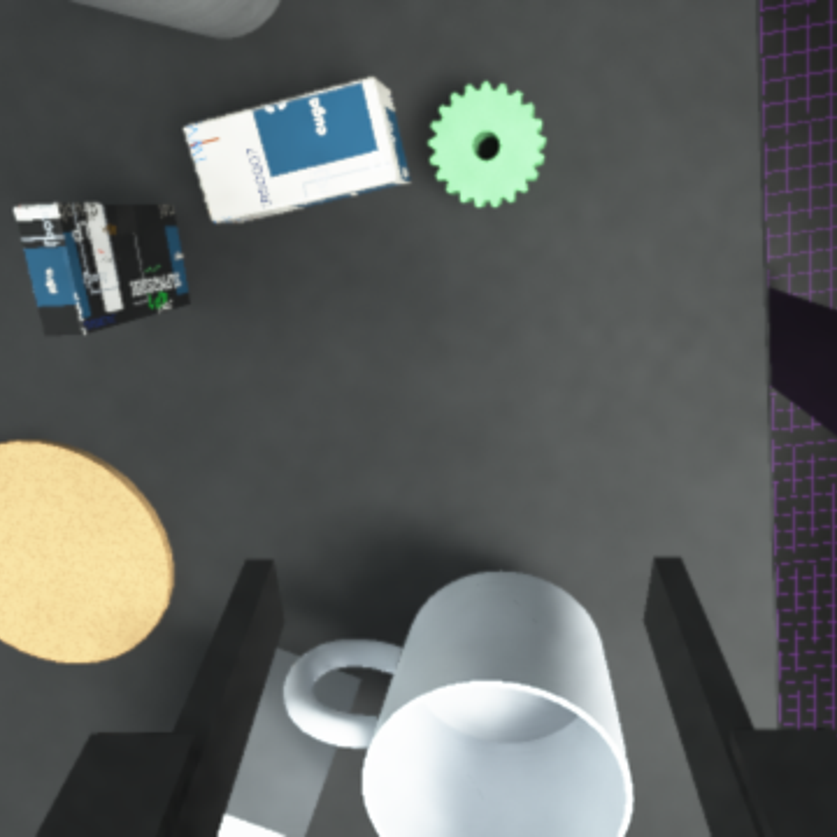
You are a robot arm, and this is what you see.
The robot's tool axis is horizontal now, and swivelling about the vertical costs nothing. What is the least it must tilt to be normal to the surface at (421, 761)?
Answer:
2°
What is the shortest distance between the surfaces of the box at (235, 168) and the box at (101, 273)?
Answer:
0.02 meters
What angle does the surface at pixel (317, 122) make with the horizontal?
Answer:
0°
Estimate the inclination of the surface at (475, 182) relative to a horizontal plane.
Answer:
0°
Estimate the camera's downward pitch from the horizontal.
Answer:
71°
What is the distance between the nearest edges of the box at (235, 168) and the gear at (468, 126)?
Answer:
0.01 meters
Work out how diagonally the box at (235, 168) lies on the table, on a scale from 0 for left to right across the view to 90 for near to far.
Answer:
14°
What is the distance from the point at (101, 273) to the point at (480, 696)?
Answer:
0.21 meters
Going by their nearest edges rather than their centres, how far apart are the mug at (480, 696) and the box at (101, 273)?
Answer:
0.13 meters
